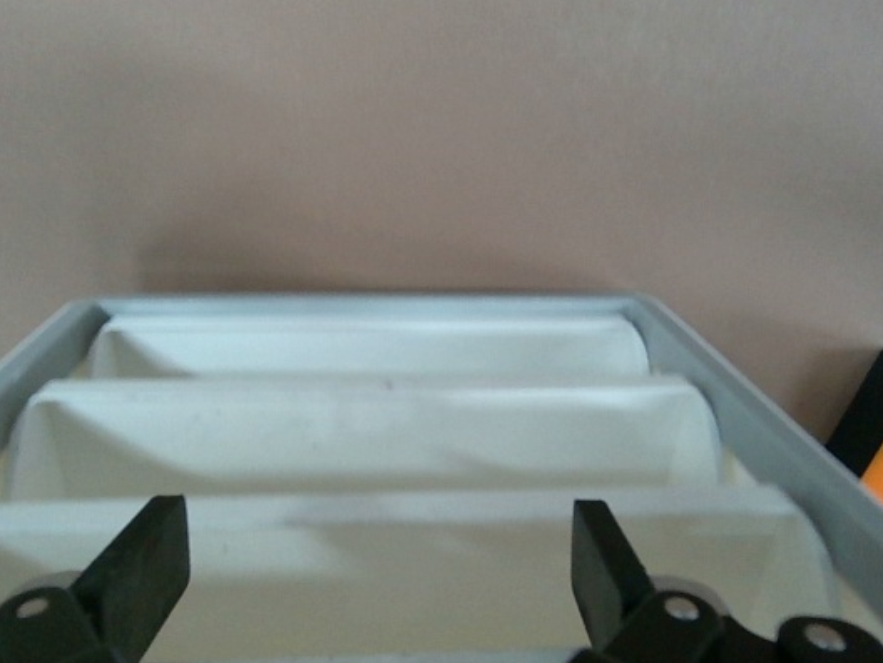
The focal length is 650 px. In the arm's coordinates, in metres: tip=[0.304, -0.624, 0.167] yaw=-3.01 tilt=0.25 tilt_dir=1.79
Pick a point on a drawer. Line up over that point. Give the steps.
Drawer: at (353, 543)
Spot straight below the gripper: (384, 503)
Error right in the picture ≈ -0.010 m
Error up in the picture ≈ -0.011 m
Picture right, in the arm's axes = (cos(yaw), sin(yaw)) = (cos(-3.01), sin(-3.01)) = (-0.991, -0.131)
Picture up, in the arm's axes = (-sin(yaw), cos(yaw)) = (0.131, -0.991)
Move = error right × picture right + error up × picture up = -0.010 × (-0.991, -0.131) + (-0.011) × (0.131, -0.991) = (0.008, 0.012) m
New position = tip + move = (0.304, -0.624) + (0.008, 0.012) = (0.312, -0.612) m
Length of the move = √(0.008² + 0.012²) = 0.014 m
Already lined up (within 0.02 m)? 0.014 < 0.02, so yes
